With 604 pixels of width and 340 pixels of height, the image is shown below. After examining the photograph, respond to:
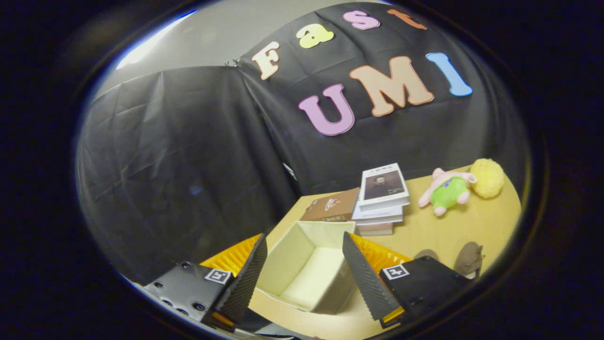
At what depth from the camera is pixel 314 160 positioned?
106.4 centimetres

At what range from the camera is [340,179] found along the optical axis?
3.369ft

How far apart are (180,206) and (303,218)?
0.58m

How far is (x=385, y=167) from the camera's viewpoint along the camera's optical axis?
619 millimetres

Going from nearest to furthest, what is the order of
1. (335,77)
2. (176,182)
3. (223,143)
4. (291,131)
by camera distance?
(176,182) < (335,77) < (223,143) < (291,131)

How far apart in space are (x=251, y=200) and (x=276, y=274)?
1.962 ft

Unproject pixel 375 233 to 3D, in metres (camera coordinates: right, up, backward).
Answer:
(0.221, -0.210, -0.429)

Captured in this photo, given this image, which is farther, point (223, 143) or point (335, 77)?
point (223, 143)

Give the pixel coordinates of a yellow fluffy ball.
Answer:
[486,176]

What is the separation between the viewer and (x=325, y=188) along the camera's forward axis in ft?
3.74

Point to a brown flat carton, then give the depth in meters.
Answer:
(330,208), 0.600 meters

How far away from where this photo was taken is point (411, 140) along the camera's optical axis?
655 millimetres

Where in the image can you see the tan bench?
(424, 231)

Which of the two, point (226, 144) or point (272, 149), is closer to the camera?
point (226, 144)

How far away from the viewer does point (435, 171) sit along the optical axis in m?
0.48

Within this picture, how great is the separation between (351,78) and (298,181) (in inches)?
34.17

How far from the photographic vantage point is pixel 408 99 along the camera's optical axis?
543 mm

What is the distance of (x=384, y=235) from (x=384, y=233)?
0.01 metres

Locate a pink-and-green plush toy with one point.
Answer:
(446, 189)

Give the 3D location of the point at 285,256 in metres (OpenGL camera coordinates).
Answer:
(-0.058, -0.260, -0.378)

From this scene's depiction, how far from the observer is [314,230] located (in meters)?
0.41
